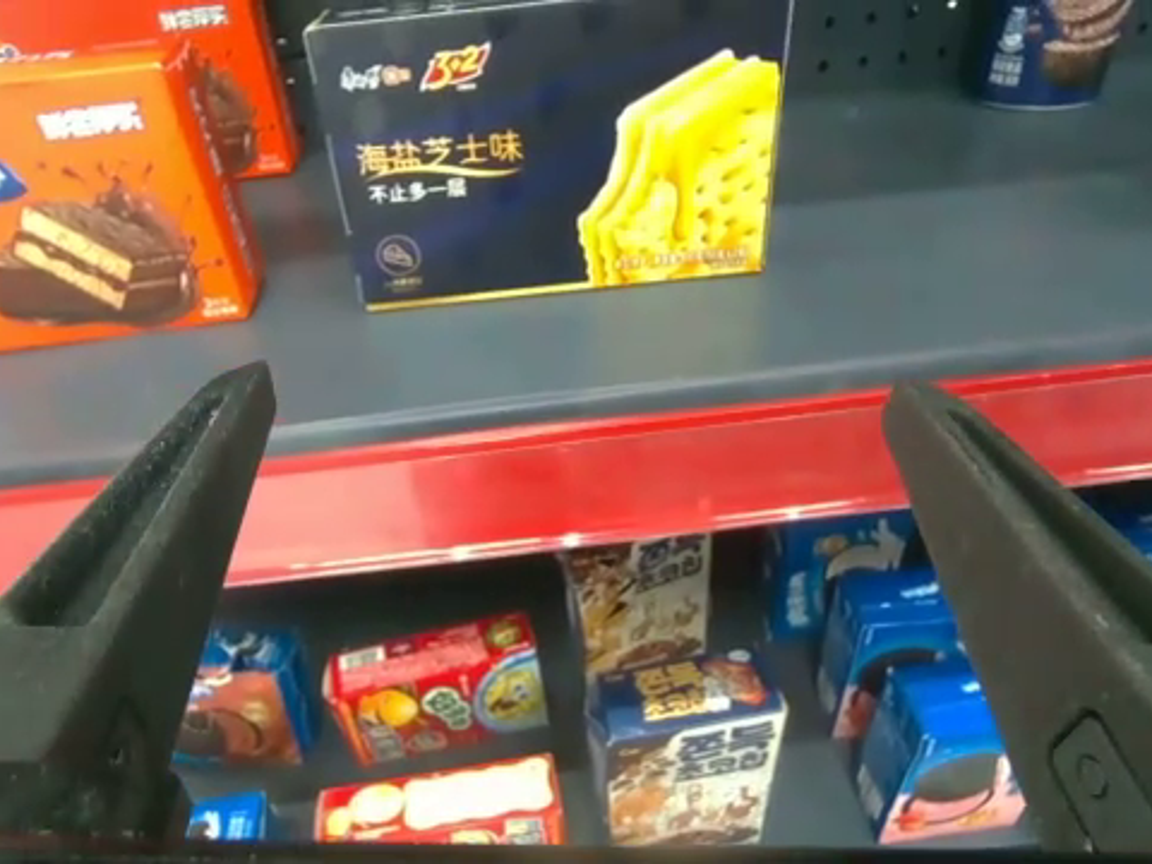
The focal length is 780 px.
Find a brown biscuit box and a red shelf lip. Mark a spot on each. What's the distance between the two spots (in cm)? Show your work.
Brown biscuit box: pixel (637, 579), depth ≈ 60.1 cm
Red shelf lip: pixel (546, 488), depth ≈ 25.9 cm
Offset in the image plane ≈ 12.4 cm
Depth offset = 60.1 - 25.9 = 34.2 cm
Distance = √(offset in the image plane² + depth offset²) = √(12.4² + 34.2²) = 36.4 cm
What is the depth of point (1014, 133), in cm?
42.0
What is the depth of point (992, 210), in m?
0.351
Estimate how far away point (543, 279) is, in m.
0.311
